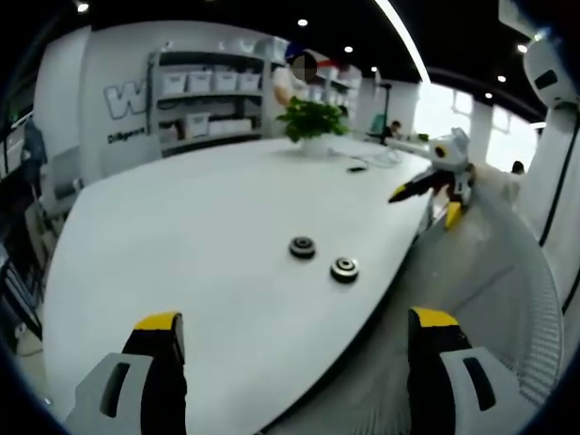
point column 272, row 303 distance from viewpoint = 24.0 cm
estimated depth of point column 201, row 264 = 29.0 cm
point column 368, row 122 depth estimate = 457.1 cm
